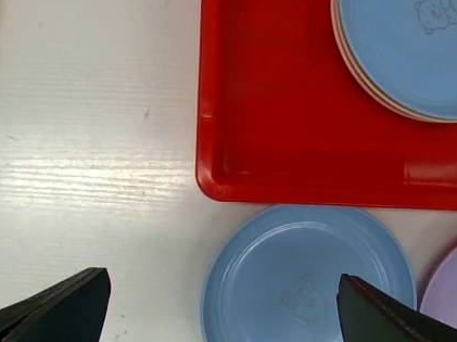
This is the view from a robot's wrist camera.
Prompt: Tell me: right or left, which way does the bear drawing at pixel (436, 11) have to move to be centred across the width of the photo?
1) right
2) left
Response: 2)

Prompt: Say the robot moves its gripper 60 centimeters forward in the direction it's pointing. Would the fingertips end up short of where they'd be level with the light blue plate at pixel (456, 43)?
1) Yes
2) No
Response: 2)

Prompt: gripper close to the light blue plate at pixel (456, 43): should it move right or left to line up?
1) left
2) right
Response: 2)

